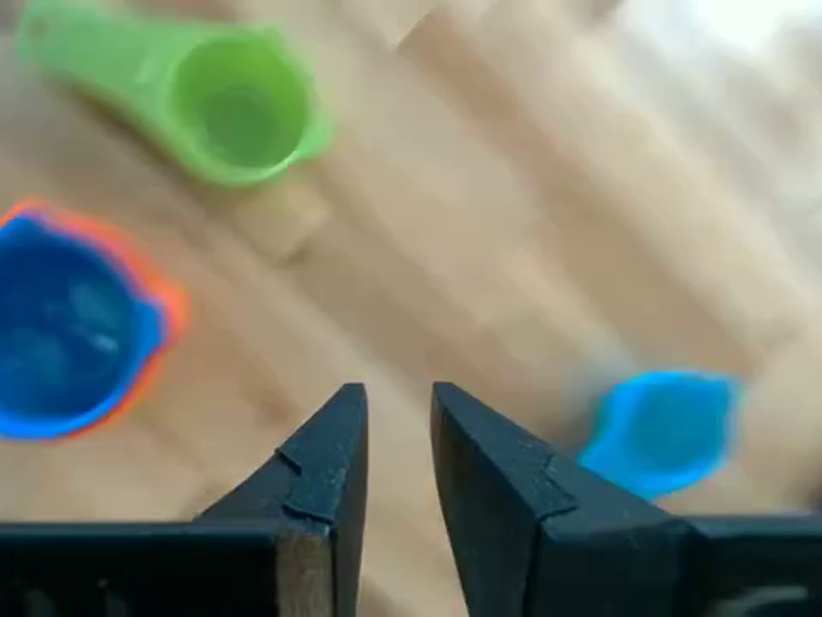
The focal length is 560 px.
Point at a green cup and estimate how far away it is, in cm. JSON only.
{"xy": [208, 83], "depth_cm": 25.7}
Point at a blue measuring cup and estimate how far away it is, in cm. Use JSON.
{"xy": [9, 340], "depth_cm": 20.6}
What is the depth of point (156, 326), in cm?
20.7
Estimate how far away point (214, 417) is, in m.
0.270
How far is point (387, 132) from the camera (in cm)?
28.7
